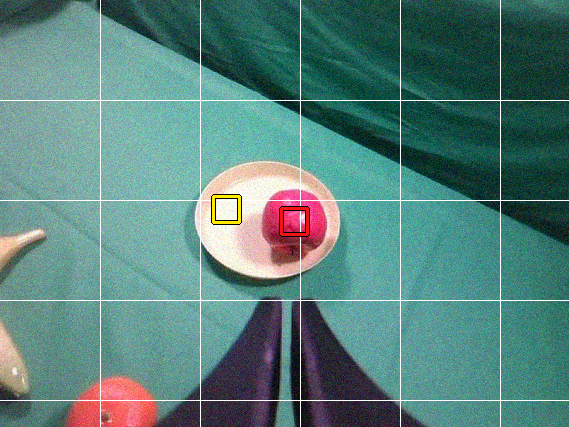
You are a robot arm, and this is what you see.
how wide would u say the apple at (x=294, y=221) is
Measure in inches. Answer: Around 2.9in.
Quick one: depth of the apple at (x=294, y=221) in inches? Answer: Around 18.7in.
